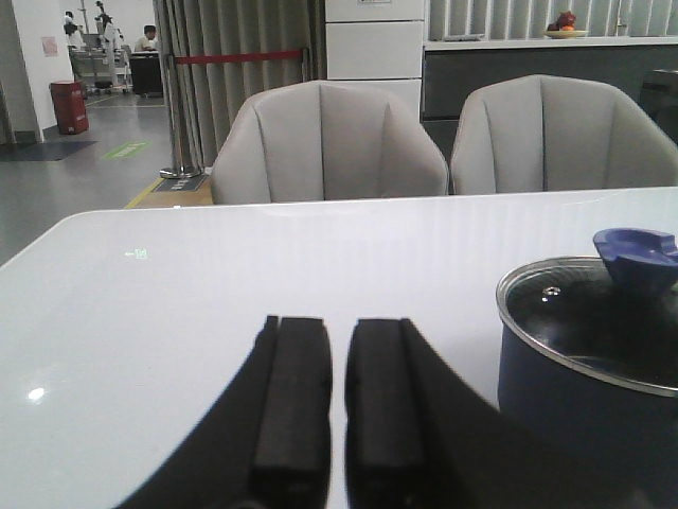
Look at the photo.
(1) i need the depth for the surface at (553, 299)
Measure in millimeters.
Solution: 347 millimeters.
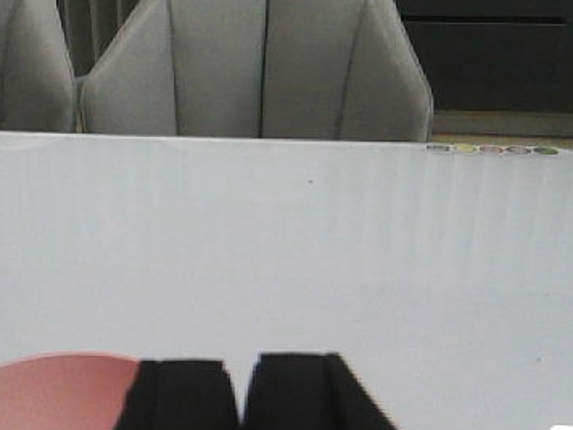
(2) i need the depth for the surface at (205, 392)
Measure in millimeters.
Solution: 100 millimeters.
